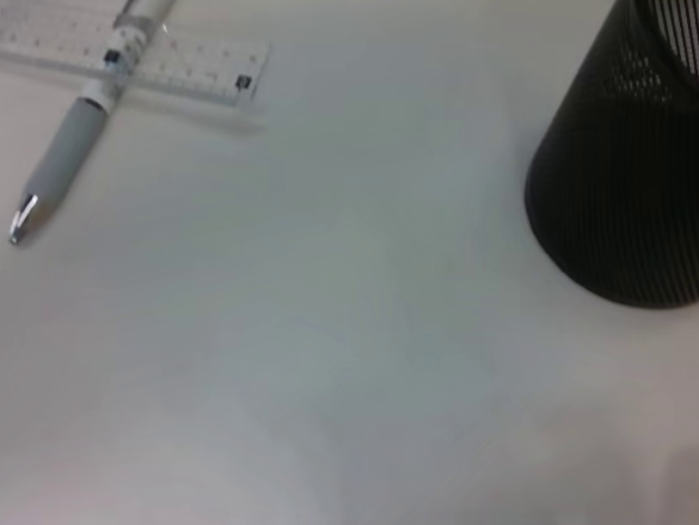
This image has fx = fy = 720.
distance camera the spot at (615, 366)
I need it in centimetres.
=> 23.0 centimetres
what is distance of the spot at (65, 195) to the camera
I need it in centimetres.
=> 24.8 centimetres
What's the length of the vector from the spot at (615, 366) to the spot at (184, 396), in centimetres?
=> 13.5 centimetres
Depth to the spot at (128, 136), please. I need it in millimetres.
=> 258 millimetres
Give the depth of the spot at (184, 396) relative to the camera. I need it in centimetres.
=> 22.3 centimetres
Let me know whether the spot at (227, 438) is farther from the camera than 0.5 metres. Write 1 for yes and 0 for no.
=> 0
